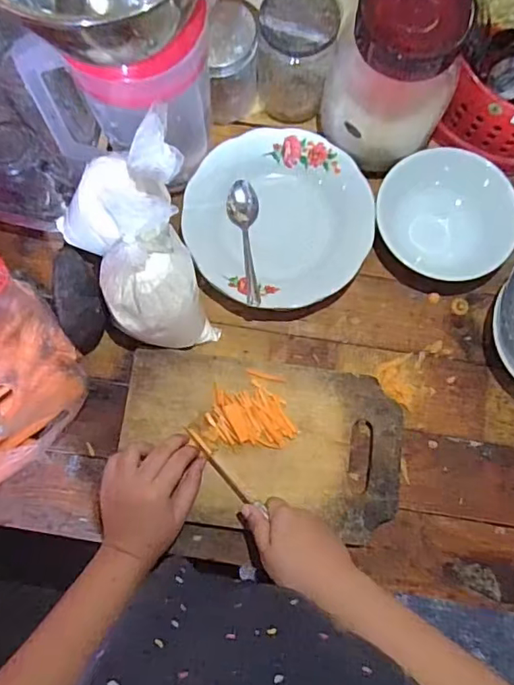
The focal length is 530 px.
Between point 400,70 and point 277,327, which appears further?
point 277,327

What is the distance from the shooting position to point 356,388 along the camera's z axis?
57.7 centimetres

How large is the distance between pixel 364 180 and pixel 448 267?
0.149m

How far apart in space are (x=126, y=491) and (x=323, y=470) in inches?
8.02

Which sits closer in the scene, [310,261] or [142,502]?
[142,502]

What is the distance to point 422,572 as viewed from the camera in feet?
1.804

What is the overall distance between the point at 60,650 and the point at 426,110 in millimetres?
606

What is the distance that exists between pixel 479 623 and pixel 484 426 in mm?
203

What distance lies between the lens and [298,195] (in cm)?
60.1

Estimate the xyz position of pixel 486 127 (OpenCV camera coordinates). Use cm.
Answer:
(25.8, -24.1, 59.3)

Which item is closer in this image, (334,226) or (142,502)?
(142,502)

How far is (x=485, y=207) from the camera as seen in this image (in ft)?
1.959

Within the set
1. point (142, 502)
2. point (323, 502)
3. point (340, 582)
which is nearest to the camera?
point (340, 582)

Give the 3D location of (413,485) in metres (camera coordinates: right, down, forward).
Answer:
(0.169, 0.154, 0.564)

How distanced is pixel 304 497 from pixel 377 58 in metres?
0.433

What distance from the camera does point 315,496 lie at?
0.550 m

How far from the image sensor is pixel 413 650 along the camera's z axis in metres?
0.393

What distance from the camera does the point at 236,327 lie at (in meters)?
0.611

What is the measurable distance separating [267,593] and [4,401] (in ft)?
1.097

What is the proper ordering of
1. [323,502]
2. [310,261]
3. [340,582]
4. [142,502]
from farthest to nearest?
[310,261] → [323,502] → [142,502] → [340,582]

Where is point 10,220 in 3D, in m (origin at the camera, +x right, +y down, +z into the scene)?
(-0.295, -0.146, 0.633)

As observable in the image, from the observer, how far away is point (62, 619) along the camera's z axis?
0.432 meters

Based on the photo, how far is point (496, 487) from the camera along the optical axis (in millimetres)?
572
